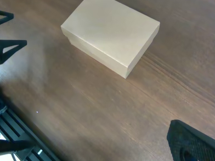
In the gripper's frame, the black frame rail at pixel (14, 127) sits relative to its pointing line, up or down, at 10.8 in down.
The lateral correction needed for the box at pixel (112, 30) is to the right.
From the hand's current position, the black frame rail at pixel (14, 127) is to the left.
Moving straight along its axis, the tool tip reaches the level of the box at pixel (112, 30) after 13.5 in.
